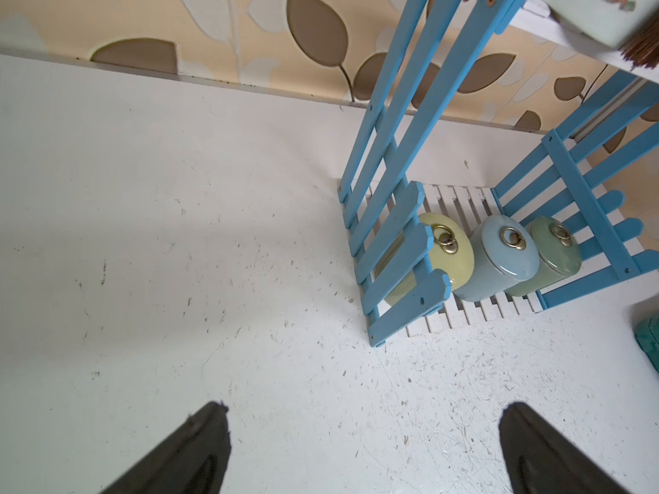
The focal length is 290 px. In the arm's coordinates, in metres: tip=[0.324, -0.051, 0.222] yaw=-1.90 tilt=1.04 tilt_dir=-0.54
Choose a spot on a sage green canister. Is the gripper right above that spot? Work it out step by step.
Sage green canister: pixel (560, 254)
Spot straight below the gripper: (288, 428)
Offset right in the picture ≈ 0.285 m
Offset up in the picture ≈ 0.172 m
Picture right, in the arm's axes = (cos(yaw), sin(yaw)) = (cos(-1.90), sin(-1.90)) = (-0.323, -0.946)
Picture up, in the arm's axes = (-sin(yaw), cos(yaw)) = (0.946, -0.323)
Move = offset right × picture right + offset up × picture up = 0.285 × (-0.323, -0.946) + 0.172 × (0.946, -0.323) = (0.071, -0.325) m
New position = tip + move = (0.324, -0.051) + (0.071, -0.325) = (0.395, -0.376) m
Length of the move = √(0.071² + (-0.325)²) = 0.333 m
Lined up (within 0.02 m)? 0.333 ≥ 0.02, so no
